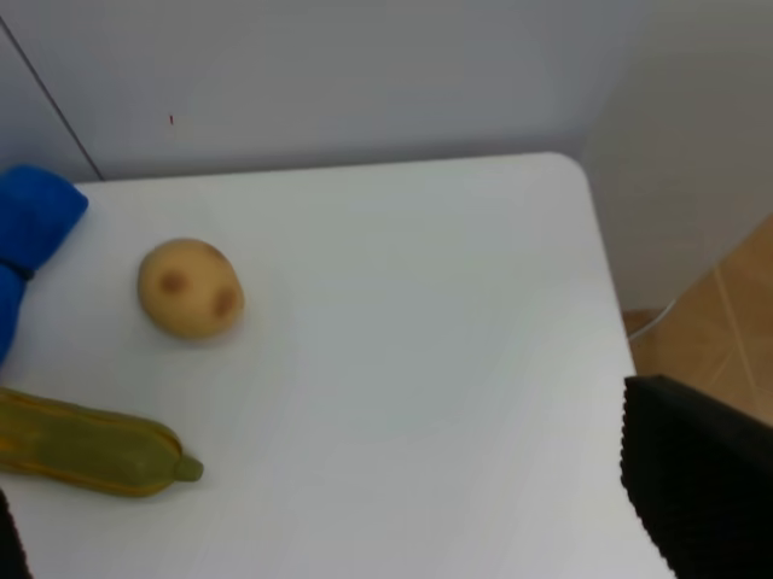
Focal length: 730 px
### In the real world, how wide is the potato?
Approximately 71 millimetres

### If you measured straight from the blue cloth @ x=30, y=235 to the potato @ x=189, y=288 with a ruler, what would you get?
Approximately 130 millimetres

